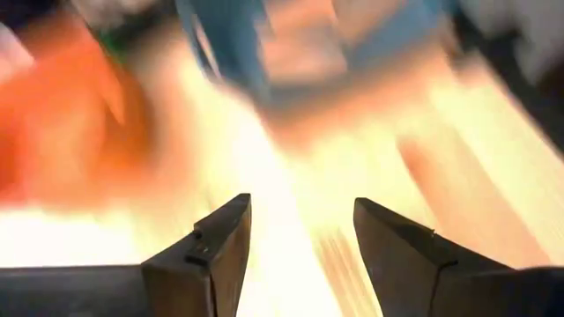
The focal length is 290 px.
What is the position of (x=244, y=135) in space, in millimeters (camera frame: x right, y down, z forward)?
(-37, -25, 268)

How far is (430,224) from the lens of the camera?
0.669 feet

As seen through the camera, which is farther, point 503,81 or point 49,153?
point 49,153

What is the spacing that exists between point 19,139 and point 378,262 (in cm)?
43.5

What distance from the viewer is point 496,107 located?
8.29 inches

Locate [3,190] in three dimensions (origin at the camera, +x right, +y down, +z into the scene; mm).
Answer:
(-306, 32, 308)

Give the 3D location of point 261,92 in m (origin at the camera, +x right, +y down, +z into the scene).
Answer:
(-0.022, -0.067, 0.274)

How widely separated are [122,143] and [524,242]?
1.069ft

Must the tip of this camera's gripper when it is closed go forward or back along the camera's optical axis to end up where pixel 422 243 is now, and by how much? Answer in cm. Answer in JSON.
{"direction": "back", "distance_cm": 4.0}

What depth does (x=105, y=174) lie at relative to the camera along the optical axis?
0.265 metres

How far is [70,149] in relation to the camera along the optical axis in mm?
323

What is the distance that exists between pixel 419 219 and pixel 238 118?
0.179m

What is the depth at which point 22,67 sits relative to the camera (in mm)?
297

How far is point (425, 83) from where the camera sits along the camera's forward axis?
0.760 ft

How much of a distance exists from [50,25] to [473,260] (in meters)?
0.409

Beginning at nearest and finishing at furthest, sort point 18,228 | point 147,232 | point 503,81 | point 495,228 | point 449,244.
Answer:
point 449,244 → point 495,228 → point 503,81 → point 147,232 → point 18,228

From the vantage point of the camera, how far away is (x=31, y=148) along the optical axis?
342 mm

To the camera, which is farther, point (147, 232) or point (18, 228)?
point (18, 228)

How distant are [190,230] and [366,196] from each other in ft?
0.516

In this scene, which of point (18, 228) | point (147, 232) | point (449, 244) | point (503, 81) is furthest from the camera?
point (18, 228)

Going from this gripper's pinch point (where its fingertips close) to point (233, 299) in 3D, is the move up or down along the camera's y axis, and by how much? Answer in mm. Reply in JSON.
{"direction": "down", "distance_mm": 20}

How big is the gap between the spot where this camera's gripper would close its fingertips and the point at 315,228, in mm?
123

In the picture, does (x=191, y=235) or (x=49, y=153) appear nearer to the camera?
(x=191, y=235)

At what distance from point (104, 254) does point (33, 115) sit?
0.655ft

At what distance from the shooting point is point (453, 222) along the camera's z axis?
20.0 centimetres

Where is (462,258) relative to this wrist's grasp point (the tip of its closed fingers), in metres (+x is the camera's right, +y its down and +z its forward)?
(0.030, 0.003, -0.047)

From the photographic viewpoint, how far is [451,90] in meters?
0.224
